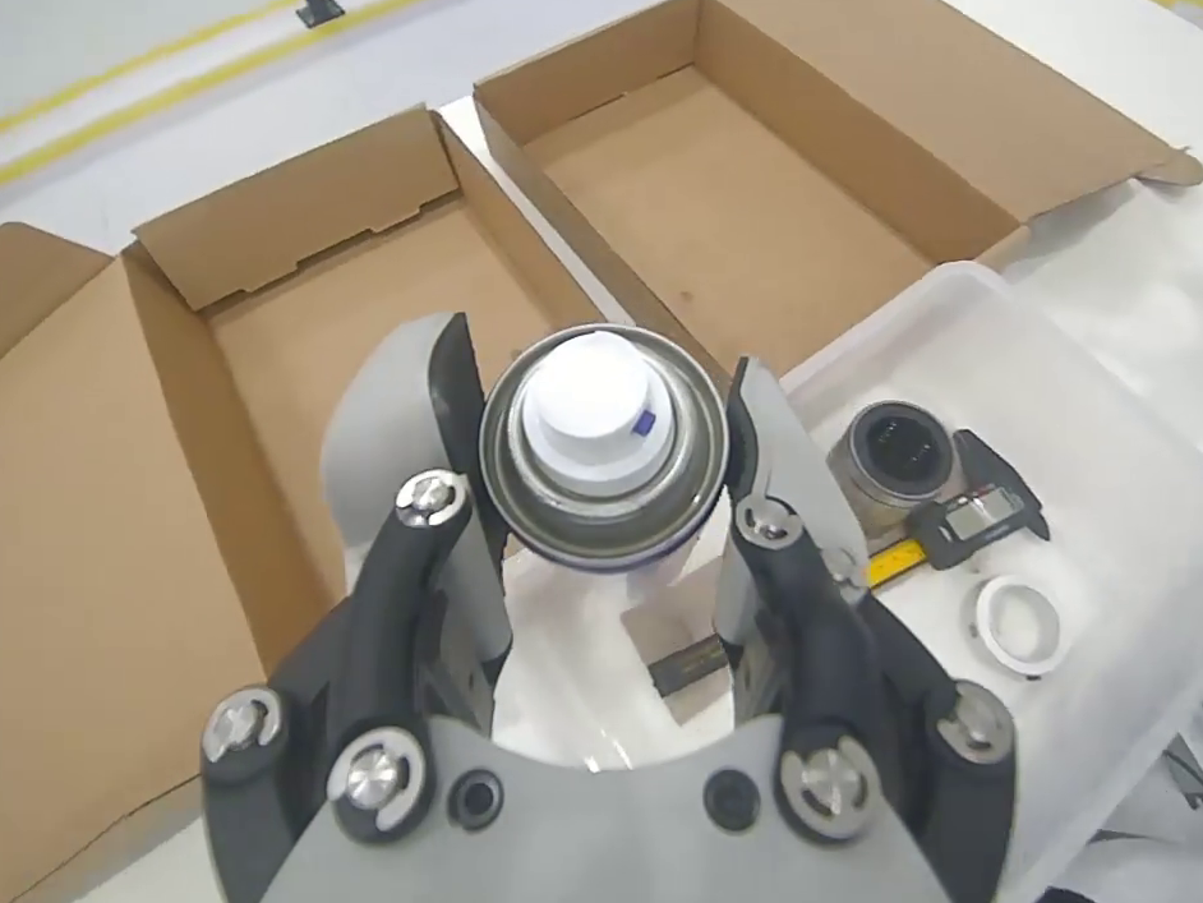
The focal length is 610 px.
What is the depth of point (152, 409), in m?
0.317
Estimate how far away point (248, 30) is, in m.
1.993
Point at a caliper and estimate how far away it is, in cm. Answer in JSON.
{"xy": [978, 520], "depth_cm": 32.4}
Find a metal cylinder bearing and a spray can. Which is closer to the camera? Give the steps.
Metal cylinder bearing: at (897, 464), depth ~ 29.8 cm
Spray can: at (599, 464), depth ~ 10.6 cm
Depths: 10.6 < 29.8
Closer: spray can
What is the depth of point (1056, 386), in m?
0.299
